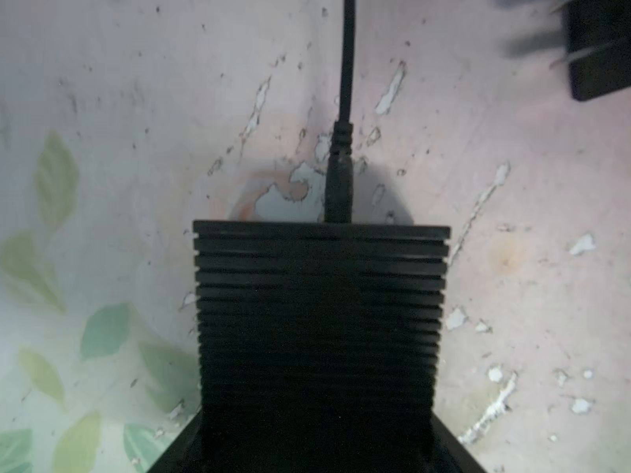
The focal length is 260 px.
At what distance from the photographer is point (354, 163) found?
0.093 m

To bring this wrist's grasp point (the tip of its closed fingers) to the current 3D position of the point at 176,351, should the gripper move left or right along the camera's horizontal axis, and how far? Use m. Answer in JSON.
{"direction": "left", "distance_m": 0.052}

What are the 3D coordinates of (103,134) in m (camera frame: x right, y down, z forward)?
(-0.074, -0.033, 0.095)

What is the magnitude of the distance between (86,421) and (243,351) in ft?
0.299

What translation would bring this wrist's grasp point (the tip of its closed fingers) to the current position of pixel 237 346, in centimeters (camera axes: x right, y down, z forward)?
(-1.9, -3.1, -2.1)

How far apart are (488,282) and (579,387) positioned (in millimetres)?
52

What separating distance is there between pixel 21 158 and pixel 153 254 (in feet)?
0.183

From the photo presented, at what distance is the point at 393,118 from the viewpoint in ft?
0.303

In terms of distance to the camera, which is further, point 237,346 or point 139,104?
point 139,104

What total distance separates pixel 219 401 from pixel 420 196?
3.42 inches

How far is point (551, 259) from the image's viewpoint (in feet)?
0.308

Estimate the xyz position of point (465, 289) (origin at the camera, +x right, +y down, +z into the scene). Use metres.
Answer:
(0.054, 0.018, 0.095)

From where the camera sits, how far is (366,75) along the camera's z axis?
0.301ft

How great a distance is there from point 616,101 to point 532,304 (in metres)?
0.066

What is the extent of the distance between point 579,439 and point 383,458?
0.088 meters

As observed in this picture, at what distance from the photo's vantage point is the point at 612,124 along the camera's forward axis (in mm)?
91

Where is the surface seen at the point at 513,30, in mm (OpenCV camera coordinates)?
(62, -60, 90)

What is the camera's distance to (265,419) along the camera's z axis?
6.9 cm

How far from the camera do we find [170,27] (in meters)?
0.092

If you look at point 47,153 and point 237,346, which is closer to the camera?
point 237,346

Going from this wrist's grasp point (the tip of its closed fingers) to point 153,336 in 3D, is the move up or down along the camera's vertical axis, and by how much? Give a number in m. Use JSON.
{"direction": "up", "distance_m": 0.022}

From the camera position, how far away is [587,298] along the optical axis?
9.4 cm

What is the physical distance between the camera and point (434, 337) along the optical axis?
0.220 ft

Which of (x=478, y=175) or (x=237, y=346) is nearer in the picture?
(x=237, y=346)

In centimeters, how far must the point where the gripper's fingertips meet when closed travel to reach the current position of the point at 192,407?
4.8
